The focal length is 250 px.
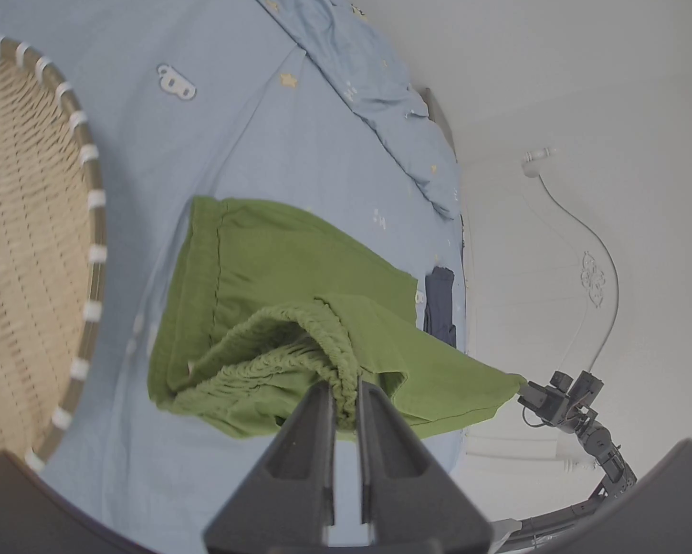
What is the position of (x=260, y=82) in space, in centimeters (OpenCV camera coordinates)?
(-12.1, -26.8, 27.3)

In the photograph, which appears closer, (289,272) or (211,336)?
(211,336)

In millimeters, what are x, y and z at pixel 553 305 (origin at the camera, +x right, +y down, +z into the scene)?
(823, 129, 807)

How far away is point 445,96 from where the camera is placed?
127.8 centimetres

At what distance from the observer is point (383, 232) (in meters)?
0.500

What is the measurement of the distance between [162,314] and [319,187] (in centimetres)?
26.8

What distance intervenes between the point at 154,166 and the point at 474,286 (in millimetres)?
1161

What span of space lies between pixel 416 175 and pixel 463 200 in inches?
27.49

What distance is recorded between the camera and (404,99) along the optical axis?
0.564 meters

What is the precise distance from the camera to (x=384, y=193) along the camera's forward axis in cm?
52.6

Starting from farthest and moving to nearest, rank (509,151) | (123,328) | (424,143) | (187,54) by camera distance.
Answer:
(509,151) → (424,143) → (187,54) → (123,328)

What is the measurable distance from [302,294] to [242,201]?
0.124 meters

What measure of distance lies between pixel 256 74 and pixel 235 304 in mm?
312

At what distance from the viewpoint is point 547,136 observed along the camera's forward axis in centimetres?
100.7

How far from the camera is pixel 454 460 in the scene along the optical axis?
2.502ft

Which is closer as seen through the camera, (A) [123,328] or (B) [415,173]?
(A) [123,328]

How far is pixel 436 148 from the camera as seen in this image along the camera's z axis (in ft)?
2.339

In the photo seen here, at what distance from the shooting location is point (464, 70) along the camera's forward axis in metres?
1.083

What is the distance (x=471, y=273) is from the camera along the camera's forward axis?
42.30 inches

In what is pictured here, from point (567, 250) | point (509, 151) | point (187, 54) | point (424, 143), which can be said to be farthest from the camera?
point (509, 151)

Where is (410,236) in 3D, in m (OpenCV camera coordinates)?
(0.163, -0.101, 0.611)

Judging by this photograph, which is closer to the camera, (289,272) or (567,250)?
(289,272)

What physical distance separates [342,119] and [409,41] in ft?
3.902
